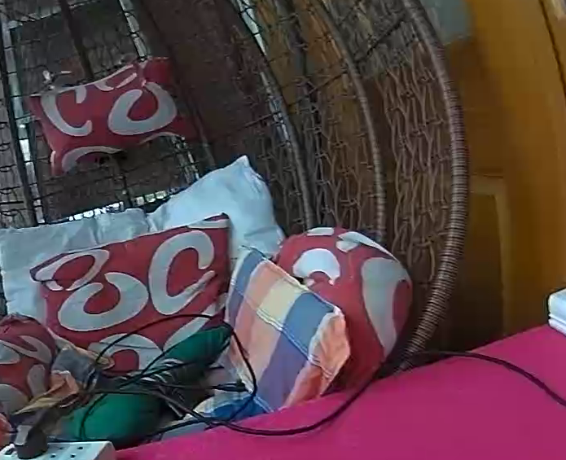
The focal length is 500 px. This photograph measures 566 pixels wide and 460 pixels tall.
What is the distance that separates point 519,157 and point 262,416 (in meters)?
0.480

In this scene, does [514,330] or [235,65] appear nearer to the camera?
[514,330]

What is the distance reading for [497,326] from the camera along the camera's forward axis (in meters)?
0.750

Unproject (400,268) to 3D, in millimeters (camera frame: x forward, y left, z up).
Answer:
(597, -142, -40)

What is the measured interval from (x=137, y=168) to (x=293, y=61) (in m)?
0.427

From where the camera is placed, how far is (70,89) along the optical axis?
0.982 meters

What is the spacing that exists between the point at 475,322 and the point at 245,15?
0.730 metres

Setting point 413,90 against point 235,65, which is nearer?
point 413,90

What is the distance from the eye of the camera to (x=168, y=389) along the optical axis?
24.99 inches

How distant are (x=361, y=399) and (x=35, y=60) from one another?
37.30 inches

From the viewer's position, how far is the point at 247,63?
39.99 inches

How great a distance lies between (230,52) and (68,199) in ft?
1.612

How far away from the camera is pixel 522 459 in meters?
0.351

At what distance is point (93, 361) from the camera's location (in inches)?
30.40

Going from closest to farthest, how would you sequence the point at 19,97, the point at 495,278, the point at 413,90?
the point at 413,90
the point at 495,278
the point at 19,97

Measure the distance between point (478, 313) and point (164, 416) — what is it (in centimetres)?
53.7

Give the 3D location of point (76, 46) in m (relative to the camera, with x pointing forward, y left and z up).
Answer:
(0.970, 0.407, 0.414)

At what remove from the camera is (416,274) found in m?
0.639

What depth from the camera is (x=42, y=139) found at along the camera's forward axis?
102.1 cm

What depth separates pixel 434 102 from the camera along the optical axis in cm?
62.8

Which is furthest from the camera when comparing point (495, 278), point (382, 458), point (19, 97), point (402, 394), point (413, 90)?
point (19, 97)

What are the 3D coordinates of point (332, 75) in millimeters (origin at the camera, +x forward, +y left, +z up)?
(879, -101, 279)

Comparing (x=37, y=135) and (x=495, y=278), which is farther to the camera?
(x=37, y=135)
